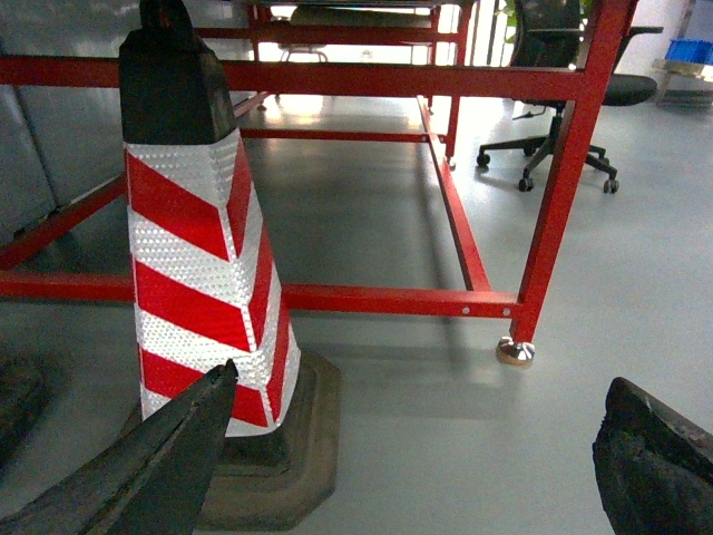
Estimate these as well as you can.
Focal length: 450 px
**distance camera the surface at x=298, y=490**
Roughly 66.5 centimeters from the viewpoint.

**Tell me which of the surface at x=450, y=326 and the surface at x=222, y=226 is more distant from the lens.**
The surface at x=450, y=326 is deeper.

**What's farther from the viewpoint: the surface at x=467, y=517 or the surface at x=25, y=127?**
The surface at x=25, y=127 is further away.

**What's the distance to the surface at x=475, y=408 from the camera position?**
The depth is 84.2 centimeters.

